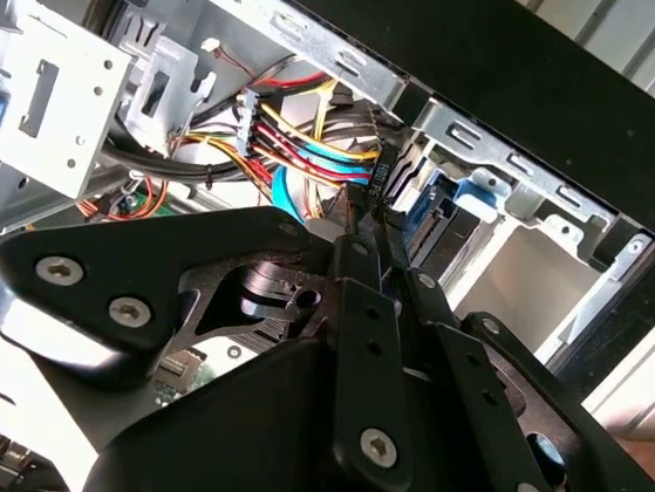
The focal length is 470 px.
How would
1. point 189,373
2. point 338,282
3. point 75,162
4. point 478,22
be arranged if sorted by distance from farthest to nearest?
point 189,373, point 75,162, point 478,22, point 338,282

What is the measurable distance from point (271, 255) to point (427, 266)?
4.04 inches

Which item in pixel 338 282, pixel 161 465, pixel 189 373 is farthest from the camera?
pixel 189 373

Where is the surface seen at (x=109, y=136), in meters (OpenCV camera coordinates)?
(-0.107, -0.054, 0.231)

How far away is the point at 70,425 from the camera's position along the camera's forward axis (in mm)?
64

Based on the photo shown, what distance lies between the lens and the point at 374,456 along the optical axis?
61mm

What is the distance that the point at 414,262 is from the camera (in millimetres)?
194

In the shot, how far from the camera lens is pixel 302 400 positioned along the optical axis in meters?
0.074

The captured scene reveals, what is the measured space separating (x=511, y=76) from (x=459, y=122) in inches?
0.84

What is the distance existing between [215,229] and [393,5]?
0.315 ft

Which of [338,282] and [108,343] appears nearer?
[108,343]

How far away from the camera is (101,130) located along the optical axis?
6.95 inches

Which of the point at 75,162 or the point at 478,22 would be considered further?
the point at 75,162

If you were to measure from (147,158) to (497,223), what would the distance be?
0.186 meters

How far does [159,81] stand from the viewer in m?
0.272

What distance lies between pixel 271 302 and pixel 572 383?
0.141 meters

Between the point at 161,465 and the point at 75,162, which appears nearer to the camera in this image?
the point at 161,465

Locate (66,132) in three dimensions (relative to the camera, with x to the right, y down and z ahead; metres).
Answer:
(-0.098, -0.043, 0.177)

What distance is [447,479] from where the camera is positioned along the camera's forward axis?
7.1 centimetres

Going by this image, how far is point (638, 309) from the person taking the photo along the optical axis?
0.171m

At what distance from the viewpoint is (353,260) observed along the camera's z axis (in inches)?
4.54

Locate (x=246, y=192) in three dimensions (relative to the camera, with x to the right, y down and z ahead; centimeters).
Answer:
(-6.0, -3.9, 34.7)

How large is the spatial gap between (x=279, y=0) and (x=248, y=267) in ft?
0.308
